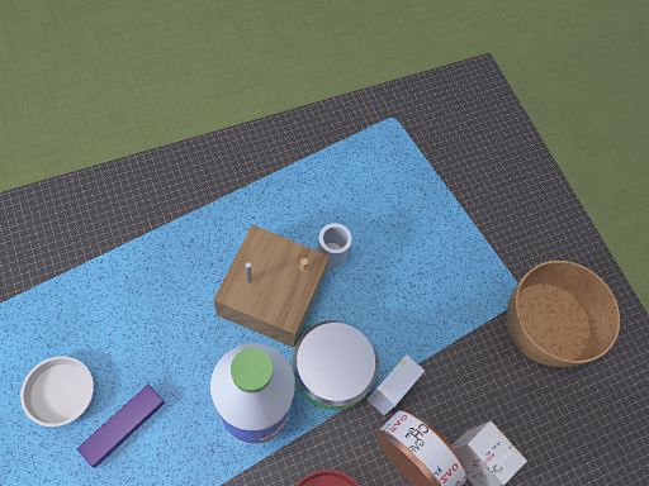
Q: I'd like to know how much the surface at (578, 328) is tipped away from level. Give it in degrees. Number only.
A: 0
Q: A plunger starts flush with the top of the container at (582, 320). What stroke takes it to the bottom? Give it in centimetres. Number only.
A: 4.8
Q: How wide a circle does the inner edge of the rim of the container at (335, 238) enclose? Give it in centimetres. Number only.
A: 2.6
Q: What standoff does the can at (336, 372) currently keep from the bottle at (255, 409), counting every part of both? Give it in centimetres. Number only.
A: 1.2
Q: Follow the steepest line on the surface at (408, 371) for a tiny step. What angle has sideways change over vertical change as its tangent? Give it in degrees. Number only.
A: 90
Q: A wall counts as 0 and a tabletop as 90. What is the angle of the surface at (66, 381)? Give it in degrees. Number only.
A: 90
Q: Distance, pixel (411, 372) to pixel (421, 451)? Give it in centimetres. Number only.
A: 7.4
